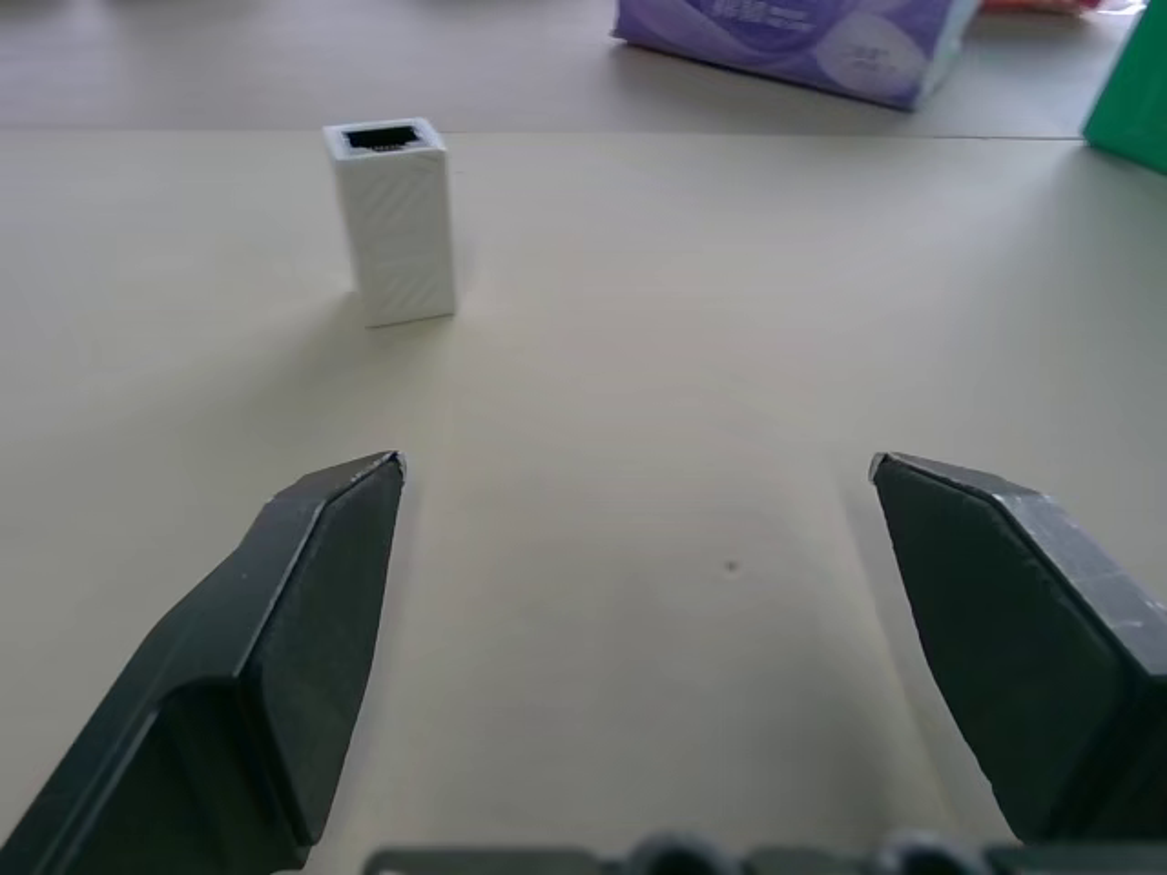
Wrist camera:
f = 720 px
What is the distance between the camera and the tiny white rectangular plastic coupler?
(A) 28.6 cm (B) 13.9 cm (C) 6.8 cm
B

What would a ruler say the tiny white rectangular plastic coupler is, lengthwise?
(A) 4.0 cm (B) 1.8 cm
A

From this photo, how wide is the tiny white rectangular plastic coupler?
2.0 cm

